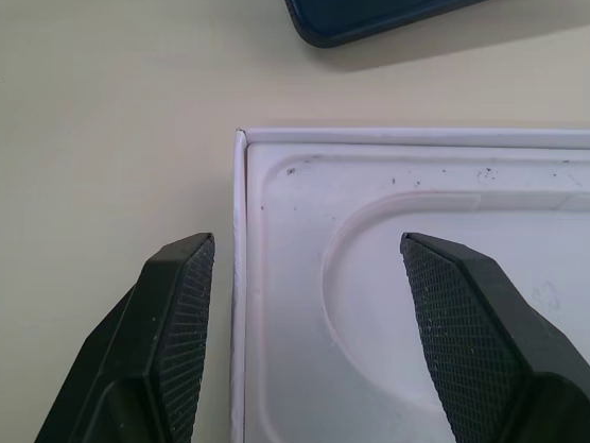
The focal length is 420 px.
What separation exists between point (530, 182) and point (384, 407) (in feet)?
0.290

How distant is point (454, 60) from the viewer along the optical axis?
16.5 cm

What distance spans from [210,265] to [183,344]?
32mm

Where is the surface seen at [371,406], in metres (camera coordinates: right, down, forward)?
(0.019, 0.047, 0.107)

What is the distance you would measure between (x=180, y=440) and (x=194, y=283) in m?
0.026

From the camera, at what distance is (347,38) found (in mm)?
164

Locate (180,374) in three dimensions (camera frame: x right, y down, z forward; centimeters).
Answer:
(-1.9, 2.5, 6.7)

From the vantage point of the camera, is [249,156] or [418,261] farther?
[249,156]

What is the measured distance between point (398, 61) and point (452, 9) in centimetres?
3.7

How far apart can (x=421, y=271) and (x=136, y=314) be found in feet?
0.194

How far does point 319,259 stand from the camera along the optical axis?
0.405ft

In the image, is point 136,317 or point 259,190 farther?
point 259,190

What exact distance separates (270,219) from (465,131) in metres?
0.071

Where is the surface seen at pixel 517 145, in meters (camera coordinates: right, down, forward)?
(0.074, -0.026, 0.144)

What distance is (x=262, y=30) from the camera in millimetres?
165

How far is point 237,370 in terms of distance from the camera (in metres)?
0.106

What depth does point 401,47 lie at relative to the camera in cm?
16.7

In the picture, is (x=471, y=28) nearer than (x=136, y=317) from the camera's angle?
No

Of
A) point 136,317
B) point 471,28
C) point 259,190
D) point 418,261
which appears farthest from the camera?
point 471,28

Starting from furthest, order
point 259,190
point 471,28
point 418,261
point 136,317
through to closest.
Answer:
point 471,28, point 259,190, point 418,261, point 136,317

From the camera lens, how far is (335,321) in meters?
0.122

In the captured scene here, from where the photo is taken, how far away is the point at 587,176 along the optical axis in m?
0.145

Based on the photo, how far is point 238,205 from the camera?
11.9 centimetres
